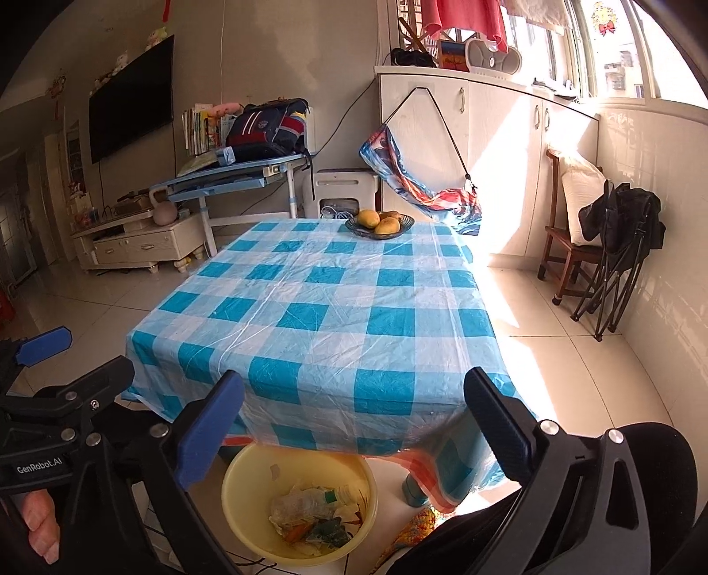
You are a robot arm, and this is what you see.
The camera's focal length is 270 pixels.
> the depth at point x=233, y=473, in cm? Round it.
31 centimetres
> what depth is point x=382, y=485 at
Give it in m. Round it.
0.50 metres
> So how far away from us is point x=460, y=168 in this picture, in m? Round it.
1.08 metres
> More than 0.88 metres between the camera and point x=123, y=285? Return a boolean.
true
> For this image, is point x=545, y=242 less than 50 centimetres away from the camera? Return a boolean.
false
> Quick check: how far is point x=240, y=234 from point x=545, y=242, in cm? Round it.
187 centimetres
